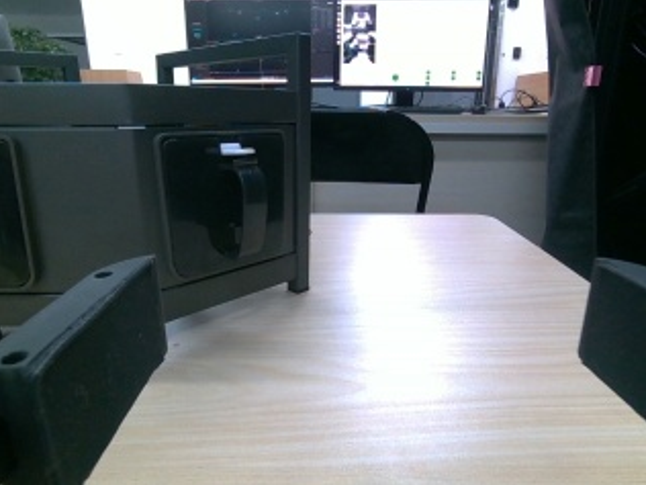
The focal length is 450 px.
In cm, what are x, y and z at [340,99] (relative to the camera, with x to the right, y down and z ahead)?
(8.0, -64.6, 200.6)

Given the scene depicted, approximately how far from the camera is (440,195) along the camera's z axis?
1646 mm

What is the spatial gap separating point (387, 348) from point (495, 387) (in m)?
0.043

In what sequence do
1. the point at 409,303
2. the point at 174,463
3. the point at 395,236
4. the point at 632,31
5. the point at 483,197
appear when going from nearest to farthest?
the point at 174,463 < the point at 409,303 < the point at 395,236 < the point at 632,31 < the point at 483,197

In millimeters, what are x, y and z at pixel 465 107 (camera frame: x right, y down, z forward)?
(567, -539, 1762)

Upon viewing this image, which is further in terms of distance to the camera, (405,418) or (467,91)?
(467,91)

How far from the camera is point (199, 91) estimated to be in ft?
0.533

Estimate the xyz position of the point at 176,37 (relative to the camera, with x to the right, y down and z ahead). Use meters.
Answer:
(-1.139, -1.598, 3.478)

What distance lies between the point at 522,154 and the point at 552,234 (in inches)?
17.39

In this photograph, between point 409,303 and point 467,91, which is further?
point 467,91

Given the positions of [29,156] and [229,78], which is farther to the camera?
[229,78]

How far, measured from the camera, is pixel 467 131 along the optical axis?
1.566 metres

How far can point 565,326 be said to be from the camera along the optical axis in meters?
0.195

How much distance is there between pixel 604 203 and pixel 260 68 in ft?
4.425

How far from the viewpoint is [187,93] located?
0.521 feet

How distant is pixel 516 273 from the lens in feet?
0.861

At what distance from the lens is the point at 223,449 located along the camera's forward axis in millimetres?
121

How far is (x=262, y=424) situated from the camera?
5.16 inches

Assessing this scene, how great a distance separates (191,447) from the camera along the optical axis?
122 millimetres

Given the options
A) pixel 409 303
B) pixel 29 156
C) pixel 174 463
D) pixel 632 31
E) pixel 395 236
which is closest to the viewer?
pixel 174 463

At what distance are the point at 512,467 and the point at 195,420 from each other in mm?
89

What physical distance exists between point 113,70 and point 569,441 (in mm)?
4397

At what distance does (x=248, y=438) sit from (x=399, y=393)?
51mm
